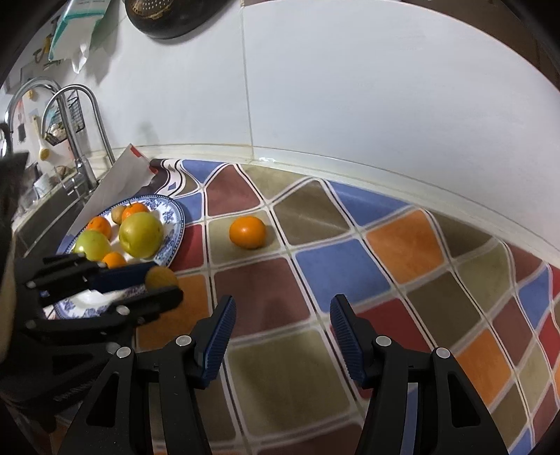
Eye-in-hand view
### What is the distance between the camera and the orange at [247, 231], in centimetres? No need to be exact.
19

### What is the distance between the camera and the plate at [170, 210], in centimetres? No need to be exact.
25

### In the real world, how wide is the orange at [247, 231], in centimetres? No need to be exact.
4

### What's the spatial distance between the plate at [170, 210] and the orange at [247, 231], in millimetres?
126

